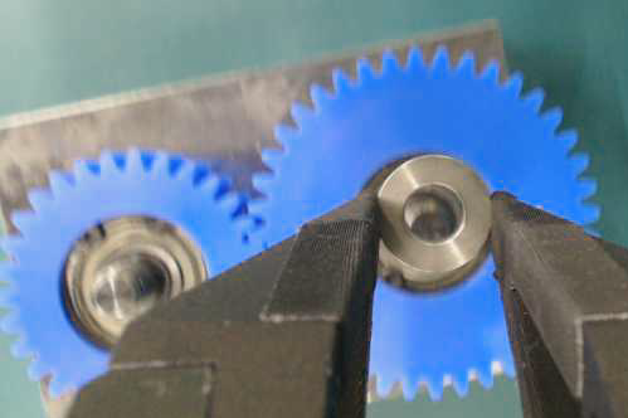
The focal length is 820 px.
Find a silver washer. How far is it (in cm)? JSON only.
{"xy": [132, 262], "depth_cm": 18.6}
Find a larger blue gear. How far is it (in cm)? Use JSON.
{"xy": [418, 107], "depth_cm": 19.2}
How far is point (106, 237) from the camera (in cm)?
19.0
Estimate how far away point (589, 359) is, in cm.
9.6
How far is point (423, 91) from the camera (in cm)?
19.2
